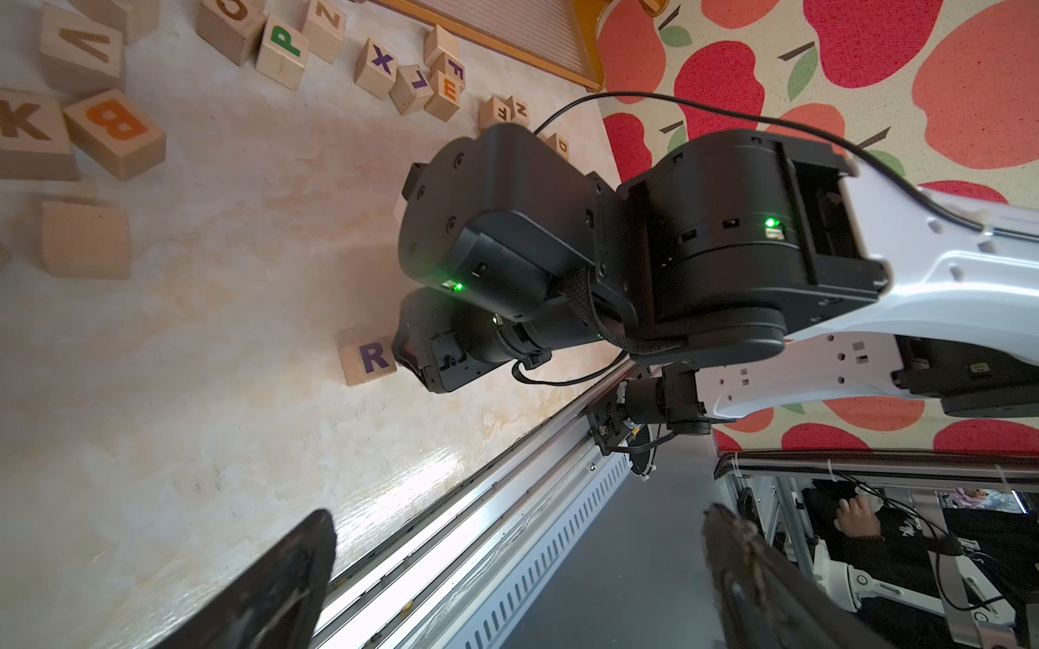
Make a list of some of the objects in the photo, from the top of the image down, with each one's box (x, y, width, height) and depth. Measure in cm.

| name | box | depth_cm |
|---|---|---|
| wooden letter block | [303, 0, 43, 63] | 30.7 |
| wooden letter block | [256, 14, 54, 76] | 28.0 |
| wooden letter block | [423, 25, 35, 43] | 40.1 |
| wooden letter block | [354, 38, 44, 61] | 33.6 |
| wooden letter block | [430, 54, 36, 36] | 40.5 |
| wooden letter block | [390, 65, 43, 50] | 36.0 |
| wooden letter block | [425, 72, 35, 50] | 39.6 |
| wooden letter block | [64, 90, 102, 91] | 20.4 |
| wooden letter block | [504, 96, 26, 32] | 47.8 |
| wooden letter block | [478, 97, 33, 35] | 44.4 |

